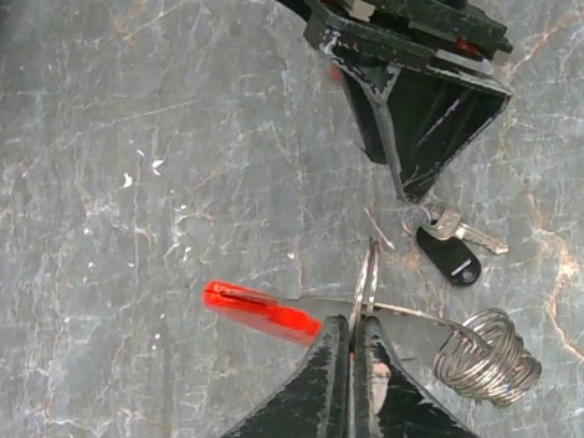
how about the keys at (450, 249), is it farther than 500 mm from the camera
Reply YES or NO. NO
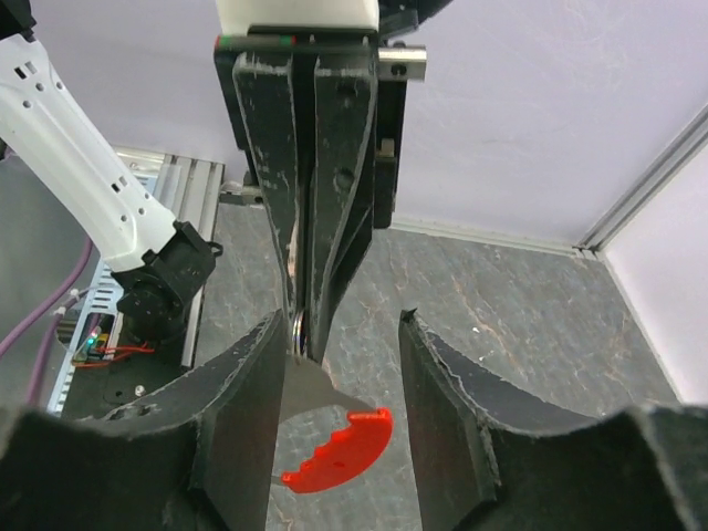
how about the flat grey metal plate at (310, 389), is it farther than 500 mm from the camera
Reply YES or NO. NO
